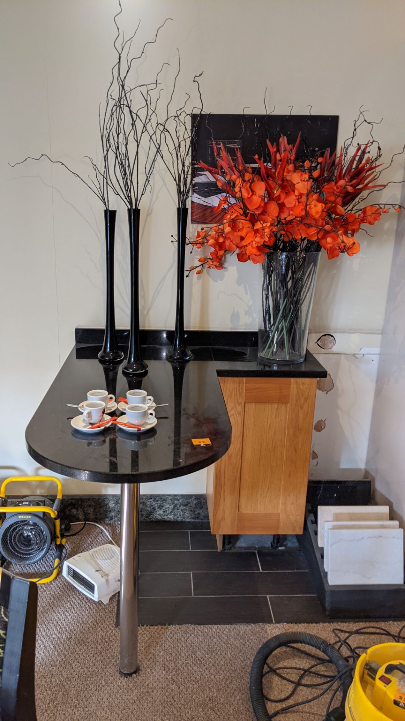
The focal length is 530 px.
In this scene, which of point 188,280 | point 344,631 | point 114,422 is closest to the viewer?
point 114,422

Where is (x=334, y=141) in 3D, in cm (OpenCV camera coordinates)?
(54, -90, 219)

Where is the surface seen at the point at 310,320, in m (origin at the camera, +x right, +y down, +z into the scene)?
(0.48, -0.18, 2.37)

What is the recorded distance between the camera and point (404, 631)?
1.96 metres

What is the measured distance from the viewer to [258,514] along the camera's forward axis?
2.22 m

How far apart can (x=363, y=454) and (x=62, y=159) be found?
1912mm

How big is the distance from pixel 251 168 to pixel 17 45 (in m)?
1.02

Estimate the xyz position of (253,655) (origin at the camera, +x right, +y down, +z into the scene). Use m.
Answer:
(0.17, 1.01, 1.82)

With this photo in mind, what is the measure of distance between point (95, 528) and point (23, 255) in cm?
128

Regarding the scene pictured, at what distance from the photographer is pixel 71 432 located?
1.44 meters

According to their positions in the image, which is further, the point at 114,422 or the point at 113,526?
the point at 113,526

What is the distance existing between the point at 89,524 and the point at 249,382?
3.61 feet

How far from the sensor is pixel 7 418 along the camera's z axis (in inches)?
96.4

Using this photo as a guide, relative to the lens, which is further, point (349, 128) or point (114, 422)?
point (349, 128)

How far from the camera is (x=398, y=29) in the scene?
6.86 feet

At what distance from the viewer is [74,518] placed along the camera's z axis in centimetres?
253

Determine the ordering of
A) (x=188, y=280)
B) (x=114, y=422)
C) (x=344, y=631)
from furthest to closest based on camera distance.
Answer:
(x=188, y=280), (x=344, y=631), (x=114, y=422)

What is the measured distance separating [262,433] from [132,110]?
140 centimetres

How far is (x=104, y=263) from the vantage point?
7.53 ft

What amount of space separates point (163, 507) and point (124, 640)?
0.89m

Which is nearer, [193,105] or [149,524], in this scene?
[193,105]

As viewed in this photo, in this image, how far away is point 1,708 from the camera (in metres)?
0.77

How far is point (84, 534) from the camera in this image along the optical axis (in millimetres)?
2434
